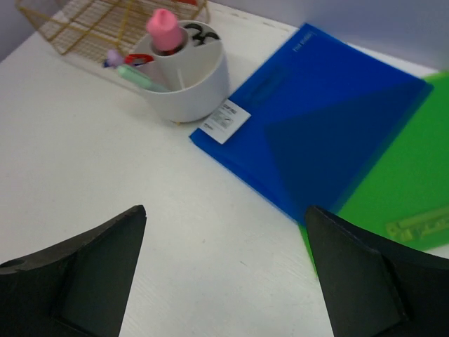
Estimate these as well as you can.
Carrying the label seen at <226, 119> to the translucent green plastic folder seen at <400, 203> means a horizontal move to the right in the frame.
Along the image's vertical axis, the label seen at <226, 119> is displaced from the translucent green plastic folder seen at <400, 203> in this direction: up.
